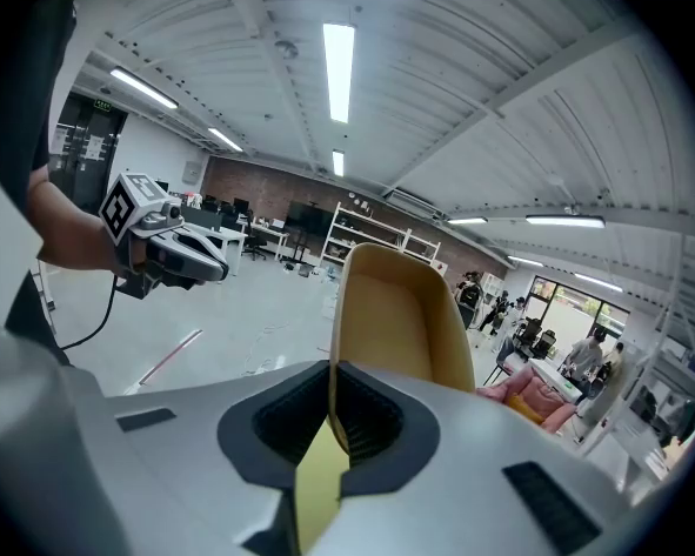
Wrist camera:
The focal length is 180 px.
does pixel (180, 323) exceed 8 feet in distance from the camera No.
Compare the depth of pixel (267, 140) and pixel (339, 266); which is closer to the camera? Pixel (267, 140).
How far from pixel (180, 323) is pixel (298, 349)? 4.3 feet.
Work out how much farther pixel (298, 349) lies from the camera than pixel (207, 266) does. 5.4 feet.
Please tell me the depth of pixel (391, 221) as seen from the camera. 15.1 feet.
